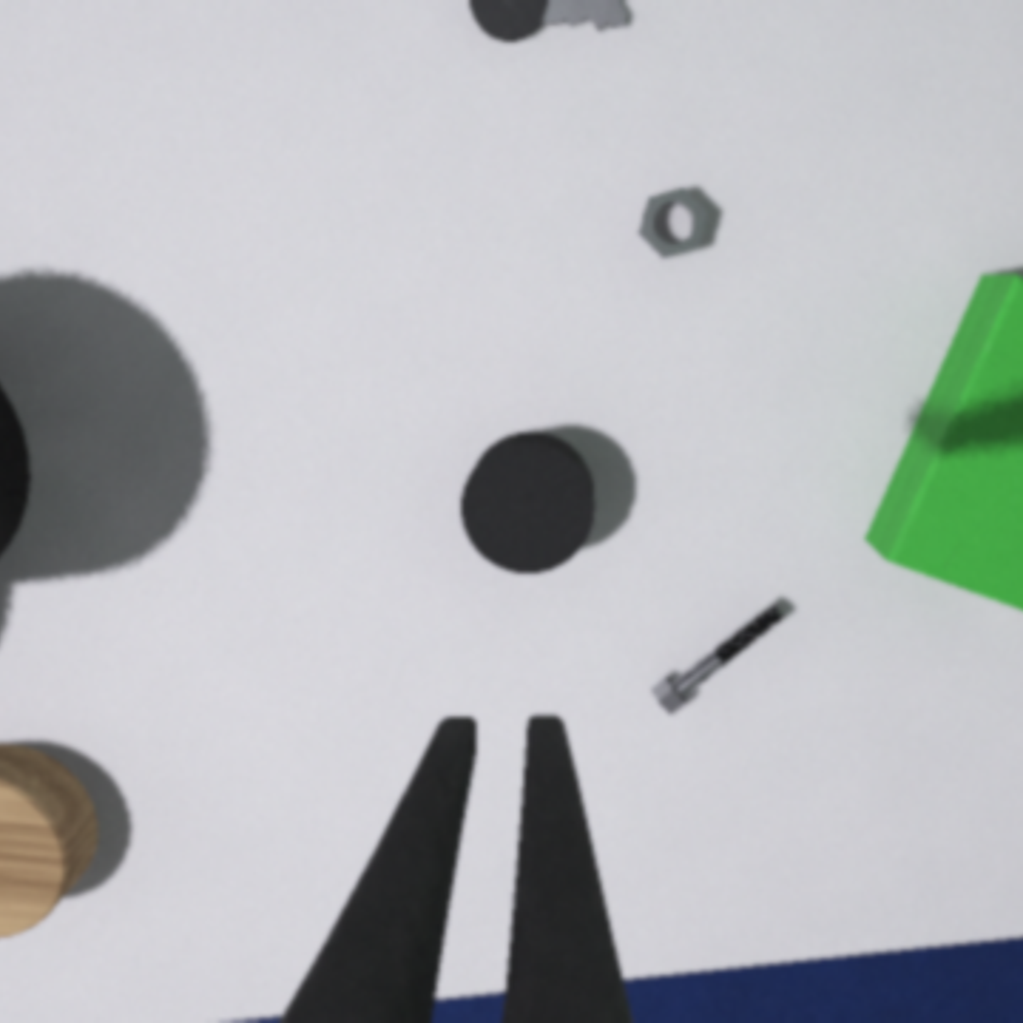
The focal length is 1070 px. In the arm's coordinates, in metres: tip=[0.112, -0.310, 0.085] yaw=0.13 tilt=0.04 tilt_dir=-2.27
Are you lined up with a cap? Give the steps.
Cap: pixel (529, 504)
Where the gripper would land: (548, 487)
Gap right in the picture ≈ -0.006 m
Gap up in the picture ≈ -0.004 m
Picture right, in the arm's axes = (cos(yaw), sin(yaw)) = (cos(0.13), sin(0.13)) = (0.992, 0.130)
Picture up, in the arm's axes = (-sin(yaw), cos(yaw)) = (-0.130, 0.992)
Move = gap right × picture right + gap up × picture up = -0.006 × (0.992, 0.130) + (-0.004) × (-0.130, 0.992) = (-0.005, -0.005) m
New position = tip + move = (0.112, -0.310) + (-0.005, -0.005) = (0.107, -0.315) m
Length of the move = √((-0.005)² + (-0.005)²) = 0.007 m
Lined up (within 0.02 m)? 0.007 < 0.02, so yes
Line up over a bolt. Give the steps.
Bolt: pixel (714, 660)
Where the gripper would land: (548, 487)
Gap right in the picture ≈ 0.045 m
Gap up in the picture ≈ -0.053 m
Picture right, in the arm's axes = (cos(yaw), sin(yaw)) = (cos(0.13), sin(0.13)) = (0.992, 0.130)
Picture up, in the arm's axes = (-sin(yaw), cos(yaw)) = (-0.130, 0.992)
Move = gap right × picture right + gap up × picture up = 0.045 × (0.992, 0.130) + (-0.053) × (-0.130, 0.992) = (0.052, -0.047) m
New position = tip + move = (0.112, -0.310) + (0.052, -0.047) = (0.164, -0.357) m
Length of the move = √(0.052² + (-0.047)²) = 0.070 m
Lined up already (within 0.02 m)? 0.070 ≥ 0.02, so no
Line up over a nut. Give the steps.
Nut: pixel (689, 206)
Where the gripper would land: (548, 487)
Gap right in the picture ≈ 0.036 m
Gap up in the picture ≈ 0.071 m
Picture right, in the arm's axes = (cos(yaw), sin(yaw)) = (cos(0.13), sin(0.13)) = (0.992, 0.130)
Picture up, in the arm's axes = (-sin(yaw), cos(yaw)) = (-0.130, 0.992)
Move = gap right × picture right + gap up × picture up = 0.036 × (0.992, 0.130) + 0.071 × (-0.130, 0.992) = (0.026, 0.075) m
New position = tip + move = (0.112, -0.310) + (0.026, 0.075) = (0.138, -0.235) m
Length of the move = √(0.026² + 0.075²) = 0.079 m
Lined up already (within 0.02 m)? 0.079 ≥ 0.02, so no
